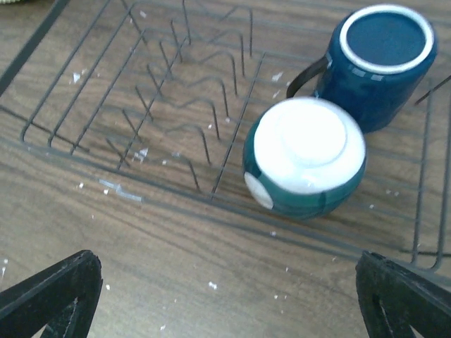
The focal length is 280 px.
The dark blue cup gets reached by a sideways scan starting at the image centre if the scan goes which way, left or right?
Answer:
right
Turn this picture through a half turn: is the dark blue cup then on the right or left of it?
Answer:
left
